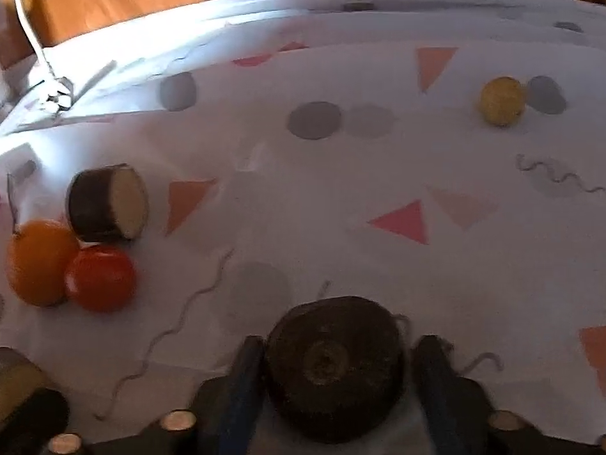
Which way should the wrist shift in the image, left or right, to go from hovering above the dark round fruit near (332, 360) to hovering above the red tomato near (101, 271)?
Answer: Left
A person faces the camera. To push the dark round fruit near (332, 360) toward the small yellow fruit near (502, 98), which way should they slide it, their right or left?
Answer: Left
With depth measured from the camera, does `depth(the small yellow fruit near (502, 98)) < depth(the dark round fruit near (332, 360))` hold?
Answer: No
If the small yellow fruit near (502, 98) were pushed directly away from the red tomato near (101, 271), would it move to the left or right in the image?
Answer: Right
